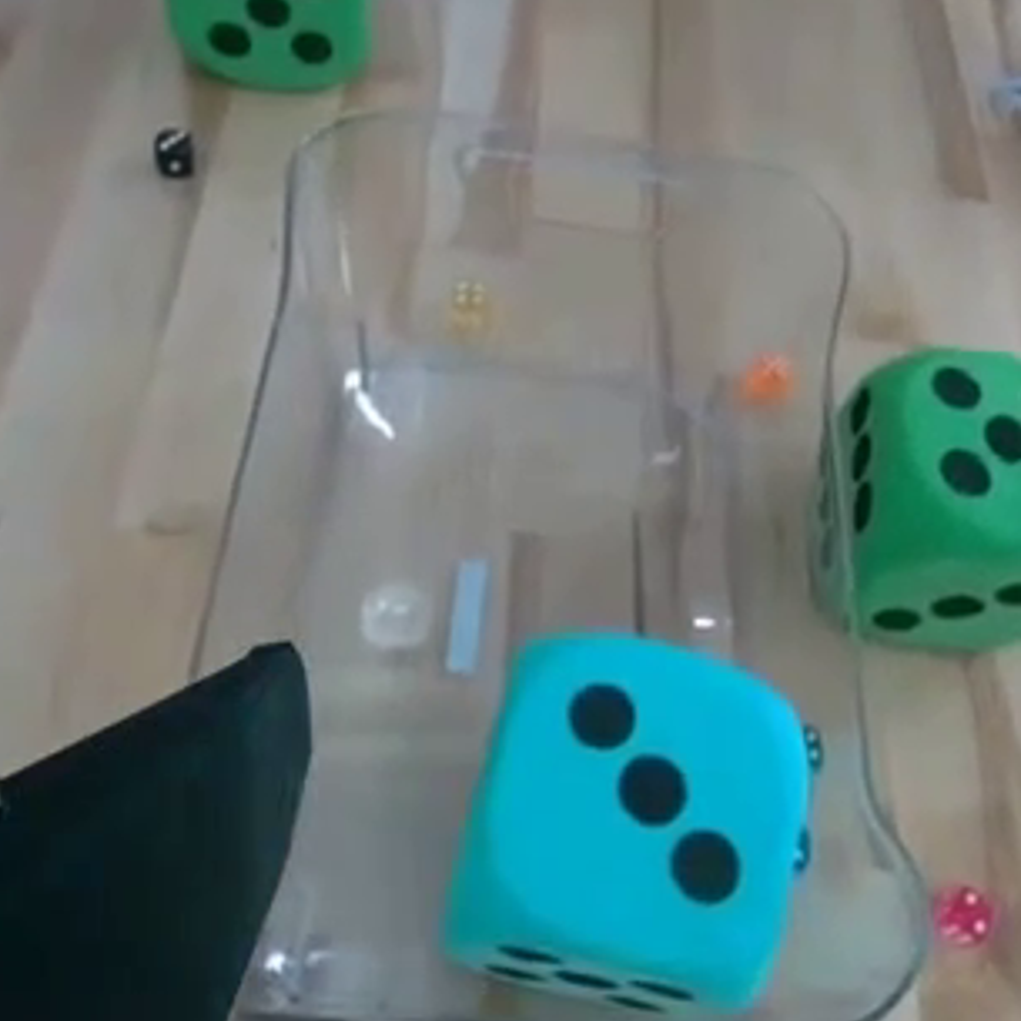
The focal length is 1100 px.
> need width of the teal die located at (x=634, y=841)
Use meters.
0.077
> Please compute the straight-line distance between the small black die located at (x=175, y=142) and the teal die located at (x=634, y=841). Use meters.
0.333
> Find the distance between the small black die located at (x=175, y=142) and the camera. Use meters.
0.425
